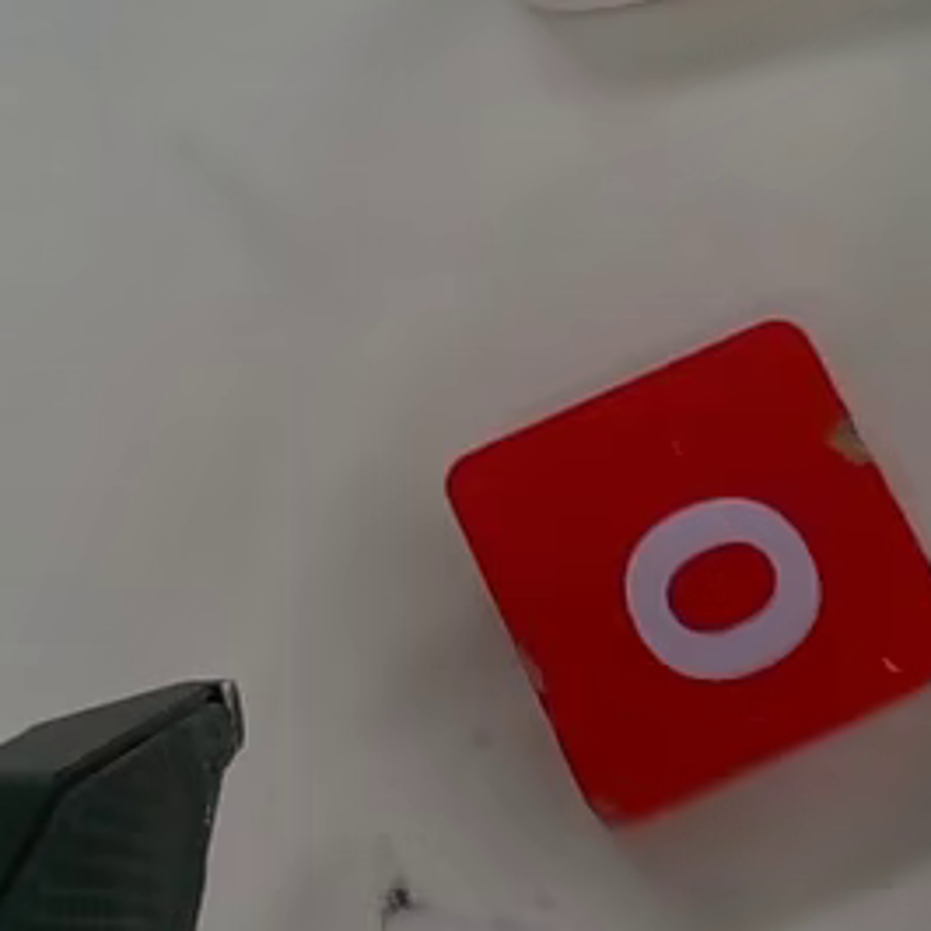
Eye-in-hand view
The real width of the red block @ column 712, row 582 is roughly 3.2 cm.
